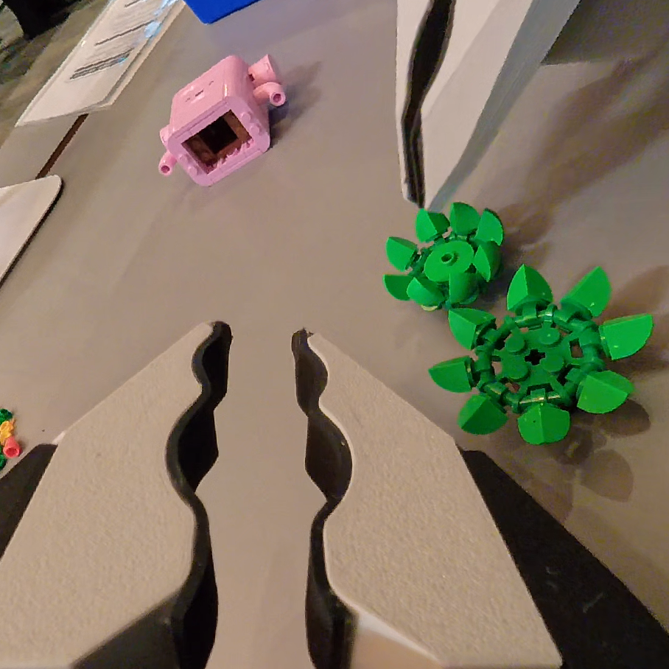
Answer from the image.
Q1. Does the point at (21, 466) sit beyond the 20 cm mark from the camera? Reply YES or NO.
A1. NO.

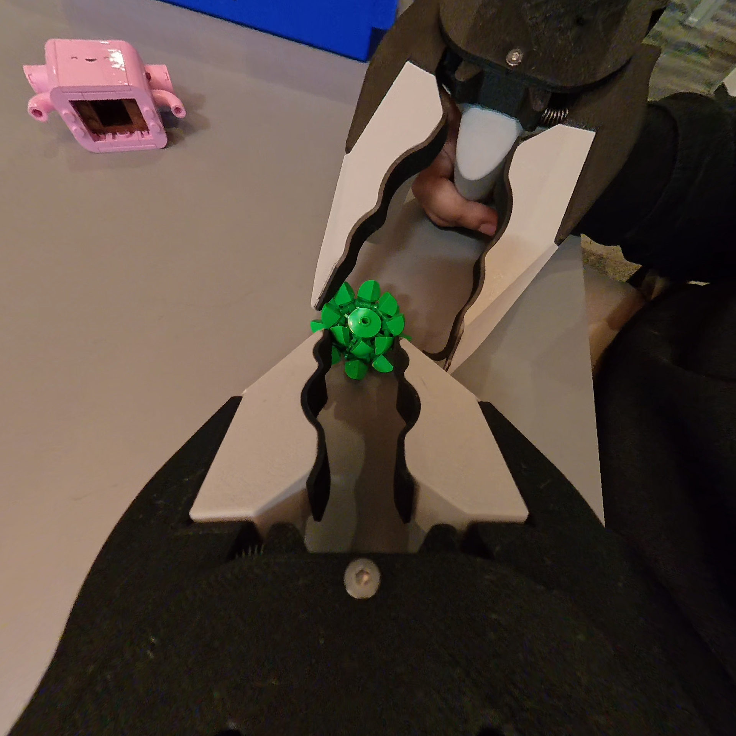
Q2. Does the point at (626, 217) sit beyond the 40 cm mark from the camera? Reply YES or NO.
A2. NO.

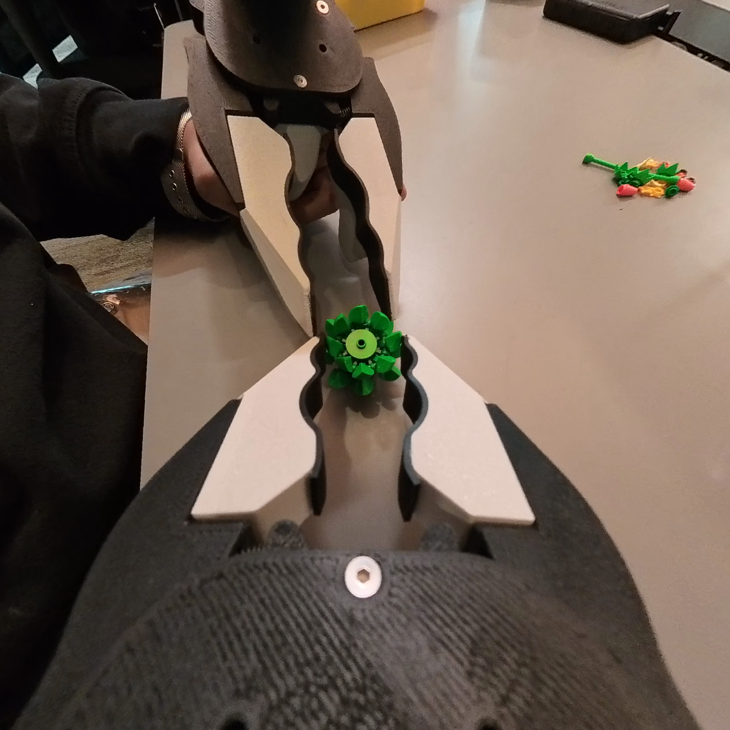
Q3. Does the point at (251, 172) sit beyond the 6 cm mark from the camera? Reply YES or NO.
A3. YES.

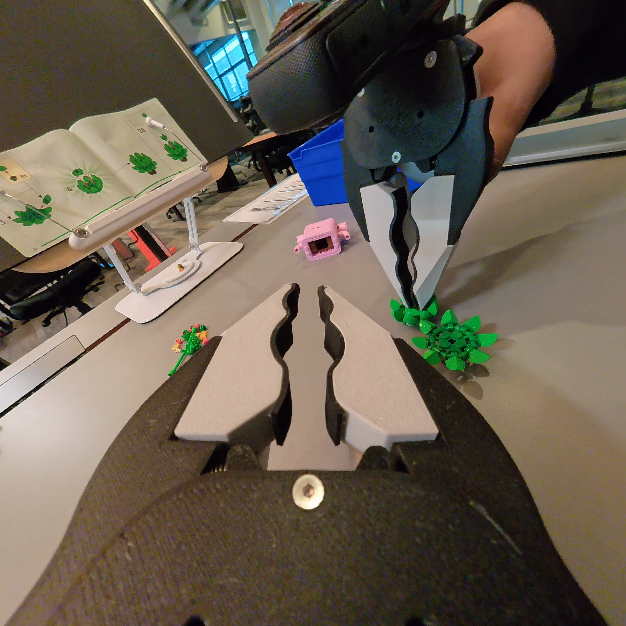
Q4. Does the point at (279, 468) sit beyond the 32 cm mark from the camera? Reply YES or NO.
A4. NO.

